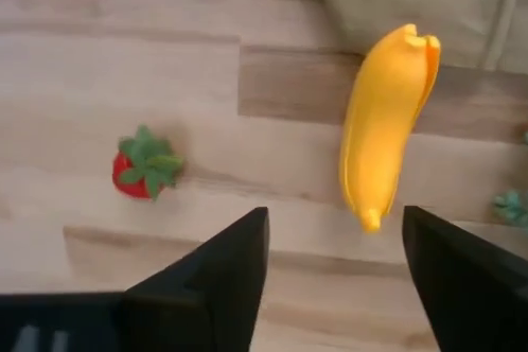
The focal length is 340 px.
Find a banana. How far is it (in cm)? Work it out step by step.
Position in the image: (388, 117)
Endpoints: (350, 207), (414, 25)
Apparent size = √((414 - 350)² + (207 - 25)²) = 193 px
Real size ≈ 9.0 cm
Depth = focal length × real size / apparent size = 340 × 9.0 / 193 = 15.9 cm
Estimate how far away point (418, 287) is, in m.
0.09
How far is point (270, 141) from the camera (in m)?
0.20
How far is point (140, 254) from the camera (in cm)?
23.1
